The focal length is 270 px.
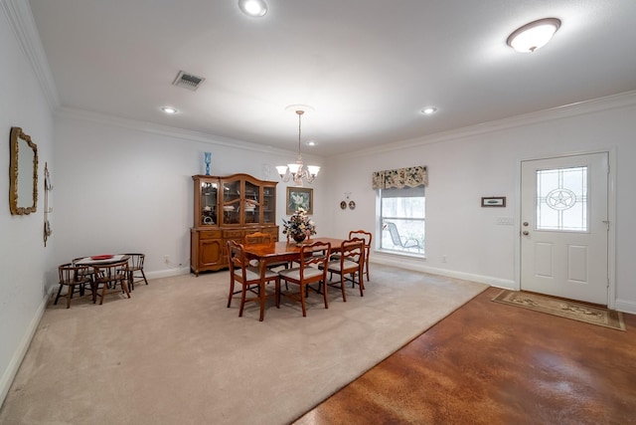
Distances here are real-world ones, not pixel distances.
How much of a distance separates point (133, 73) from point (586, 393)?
179 inches

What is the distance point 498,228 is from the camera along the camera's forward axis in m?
4.20

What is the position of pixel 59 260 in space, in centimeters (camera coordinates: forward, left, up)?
(374, 358, -66)

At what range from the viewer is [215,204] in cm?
490

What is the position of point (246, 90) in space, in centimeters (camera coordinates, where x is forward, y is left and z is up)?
(303, 80, 137)

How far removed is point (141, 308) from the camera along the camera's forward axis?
3.18 m

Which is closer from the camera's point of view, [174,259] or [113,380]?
[113,380]

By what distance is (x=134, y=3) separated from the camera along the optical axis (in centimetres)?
178

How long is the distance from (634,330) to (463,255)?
208cm

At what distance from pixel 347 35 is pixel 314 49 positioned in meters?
0.31

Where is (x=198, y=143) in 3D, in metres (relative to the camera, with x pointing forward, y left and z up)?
(4.89, 2.16, 1.24)

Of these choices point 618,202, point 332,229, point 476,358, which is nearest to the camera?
point 476,358

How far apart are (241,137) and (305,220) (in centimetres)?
245

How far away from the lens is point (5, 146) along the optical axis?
1752 millimetres

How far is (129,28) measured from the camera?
6.64 feet

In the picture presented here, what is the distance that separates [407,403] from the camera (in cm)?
171

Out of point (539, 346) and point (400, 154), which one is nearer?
point (539, 346)

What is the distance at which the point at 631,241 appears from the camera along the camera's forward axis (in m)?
3.17

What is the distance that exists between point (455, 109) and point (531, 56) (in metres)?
1.30

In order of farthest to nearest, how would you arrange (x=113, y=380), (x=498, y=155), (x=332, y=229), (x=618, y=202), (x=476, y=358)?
1. (x=332, y=229)
2. (x=498, y=155)
3. (x=618, y=202)
4. (x=476, y=358)
5. (x=113, y=380)

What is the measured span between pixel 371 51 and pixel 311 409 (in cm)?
269

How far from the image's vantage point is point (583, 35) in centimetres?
205

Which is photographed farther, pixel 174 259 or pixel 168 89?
pixel 174 259
